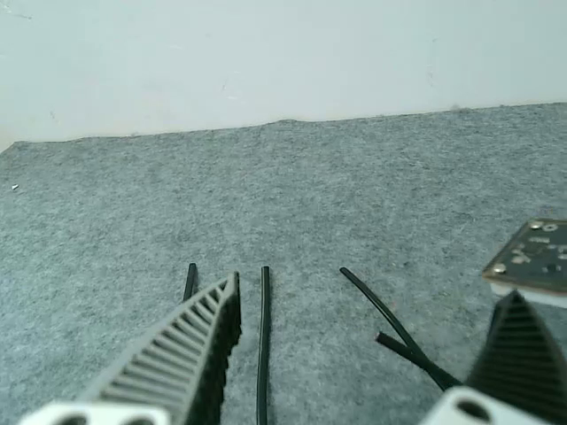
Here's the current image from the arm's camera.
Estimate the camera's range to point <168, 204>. 38.3 centimetres
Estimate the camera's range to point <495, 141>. 36.8 centimetres
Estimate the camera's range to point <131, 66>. 45.4 centimetres
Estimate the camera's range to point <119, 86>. 47.2 centimetres
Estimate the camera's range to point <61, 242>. 36.9 centimetres
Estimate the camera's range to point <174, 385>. 8.2 centimetres
